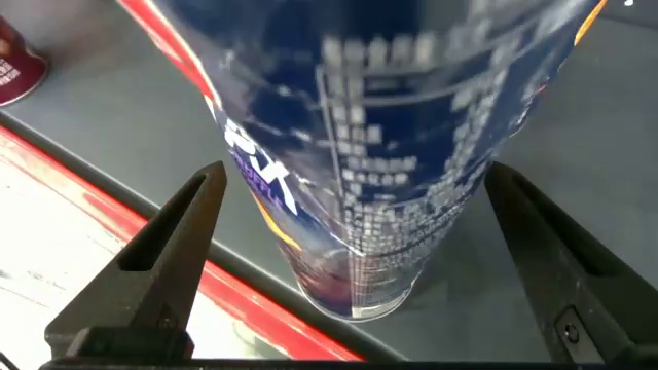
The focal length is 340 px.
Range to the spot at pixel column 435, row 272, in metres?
0.177 m
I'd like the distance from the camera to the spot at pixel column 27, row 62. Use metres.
0.269 m
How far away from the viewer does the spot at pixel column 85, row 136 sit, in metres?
0.243 m
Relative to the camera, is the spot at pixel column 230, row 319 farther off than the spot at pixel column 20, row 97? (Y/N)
N
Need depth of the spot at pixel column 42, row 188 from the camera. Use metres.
0.245 m
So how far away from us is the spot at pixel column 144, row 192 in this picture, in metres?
0.215 m
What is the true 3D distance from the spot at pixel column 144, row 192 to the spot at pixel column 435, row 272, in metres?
0.183 m
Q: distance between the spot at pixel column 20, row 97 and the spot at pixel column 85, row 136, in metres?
0.083 m
